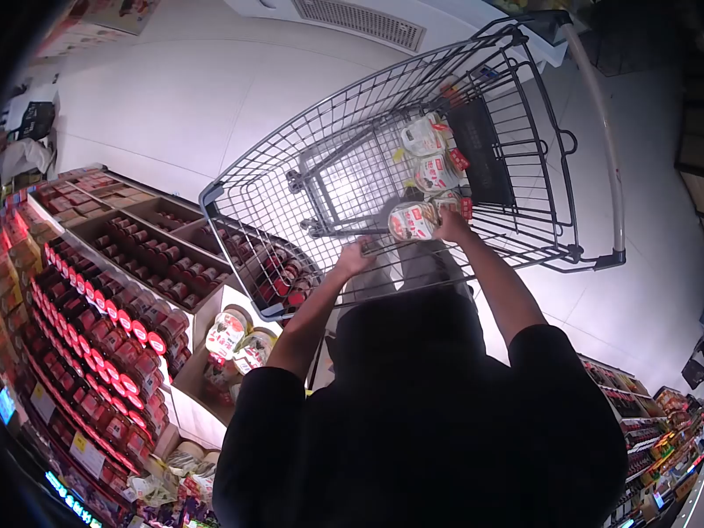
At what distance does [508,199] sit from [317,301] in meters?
0.48

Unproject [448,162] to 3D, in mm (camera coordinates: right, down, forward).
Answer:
(245, -269, 645)

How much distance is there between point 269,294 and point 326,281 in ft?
0.81

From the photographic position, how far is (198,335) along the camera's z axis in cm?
72.2

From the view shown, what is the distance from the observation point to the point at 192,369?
2.252 feet

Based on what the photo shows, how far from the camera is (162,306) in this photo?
624mm

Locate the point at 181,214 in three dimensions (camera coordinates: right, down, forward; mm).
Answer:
(-914, -266, 1220)

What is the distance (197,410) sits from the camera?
591mm

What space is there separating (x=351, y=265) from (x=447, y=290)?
22.1 centimetres

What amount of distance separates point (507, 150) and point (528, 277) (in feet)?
4.79

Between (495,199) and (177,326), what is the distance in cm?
87.1

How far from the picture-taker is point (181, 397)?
1.920 ft

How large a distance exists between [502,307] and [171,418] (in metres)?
0.96

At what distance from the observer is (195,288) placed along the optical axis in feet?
2.82

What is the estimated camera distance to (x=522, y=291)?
14.08 inches

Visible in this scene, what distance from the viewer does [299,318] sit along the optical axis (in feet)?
1.58

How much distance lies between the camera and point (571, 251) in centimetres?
41.0

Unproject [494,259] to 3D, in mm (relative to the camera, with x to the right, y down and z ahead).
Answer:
(261, -11, 450)
